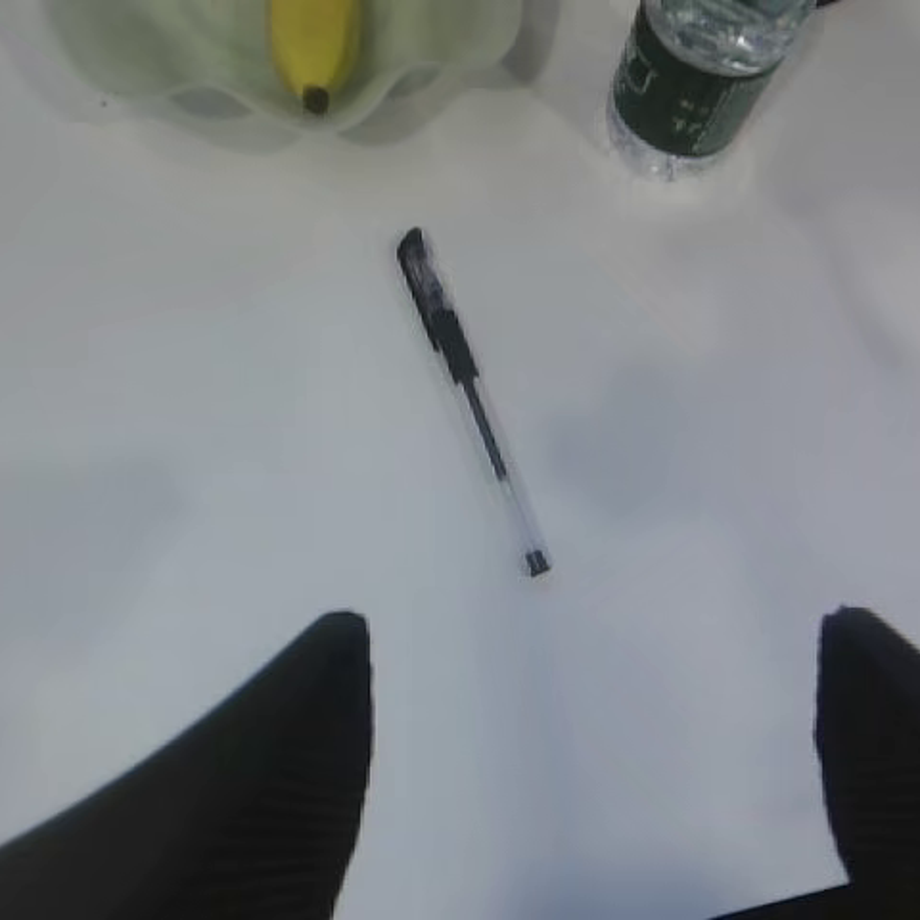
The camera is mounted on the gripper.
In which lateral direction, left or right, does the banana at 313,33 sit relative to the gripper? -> Hmm, left.
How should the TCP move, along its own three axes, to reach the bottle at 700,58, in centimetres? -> Go 3.9 centimetres to the right, 7.5 centimetres up and 26.6 centimetres forward.
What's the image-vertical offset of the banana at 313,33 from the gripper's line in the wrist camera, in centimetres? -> Nudge it 8.3 centimetres up.
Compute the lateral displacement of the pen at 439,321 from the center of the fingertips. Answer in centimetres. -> Should be 6.0 centimetres to the left.
